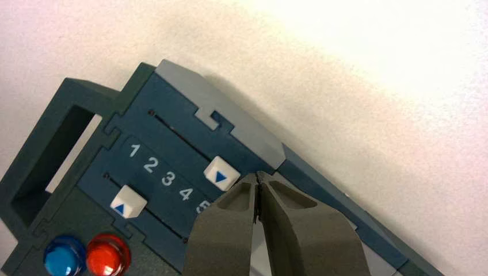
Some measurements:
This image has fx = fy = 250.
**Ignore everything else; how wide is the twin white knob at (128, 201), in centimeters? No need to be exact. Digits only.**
2

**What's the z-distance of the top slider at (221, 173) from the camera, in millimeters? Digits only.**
143

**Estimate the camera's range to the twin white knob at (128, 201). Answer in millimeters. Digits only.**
153

